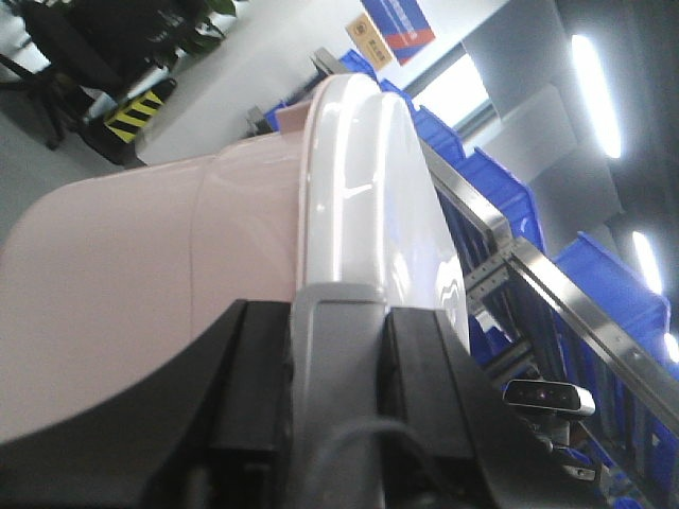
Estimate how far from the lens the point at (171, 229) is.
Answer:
6.2 inches.
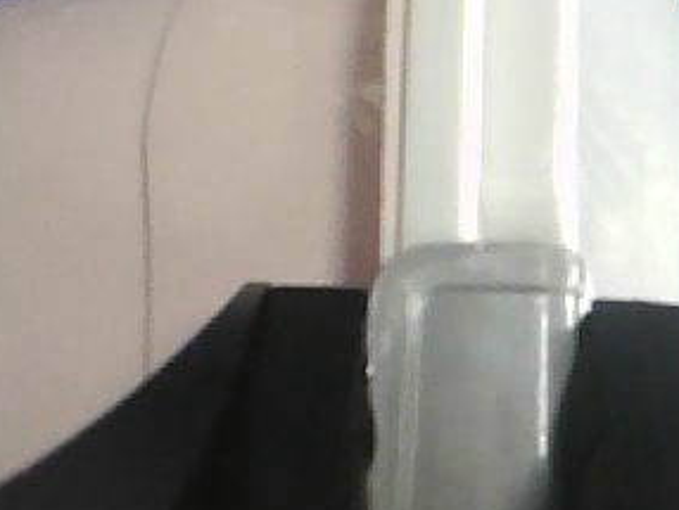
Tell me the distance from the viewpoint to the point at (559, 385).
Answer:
4.3 inches.
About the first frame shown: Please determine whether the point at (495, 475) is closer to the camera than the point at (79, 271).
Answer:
Yes.
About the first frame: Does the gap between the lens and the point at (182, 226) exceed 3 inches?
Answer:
Yes.
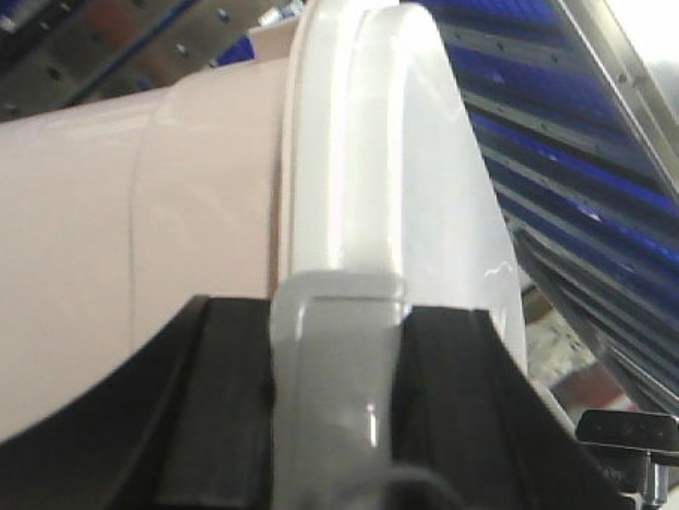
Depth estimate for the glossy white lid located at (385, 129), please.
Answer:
5.0 inches.
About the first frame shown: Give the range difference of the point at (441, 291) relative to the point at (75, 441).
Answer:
6.1 inches.
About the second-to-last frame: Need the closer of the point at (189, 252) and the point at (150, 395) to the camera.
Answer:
The point at (150, 395).
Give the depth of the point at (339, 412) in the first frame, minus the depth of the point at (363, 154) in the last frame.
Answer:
-1.1 inches.
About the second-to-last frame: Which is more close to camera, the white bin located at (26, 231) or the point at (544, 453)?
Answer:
The point at (544, 453).
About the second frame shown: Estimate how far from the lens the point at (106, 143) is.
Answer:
7.9 inches.
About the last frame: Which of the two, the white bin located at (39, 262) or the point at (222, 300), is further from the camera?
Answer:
The white bin located at (39, 262).
